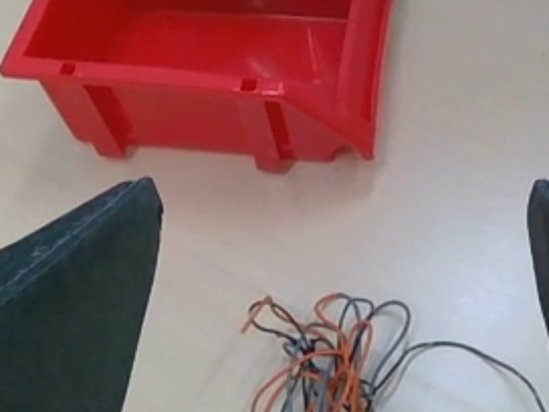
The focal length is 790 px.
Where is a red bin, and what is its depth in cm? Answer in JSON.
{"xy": [208, 31], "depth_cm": 48.2}
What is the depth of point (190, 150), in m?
0.435
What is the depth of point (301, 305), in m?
0.383
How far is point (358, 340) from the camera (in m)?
0.360
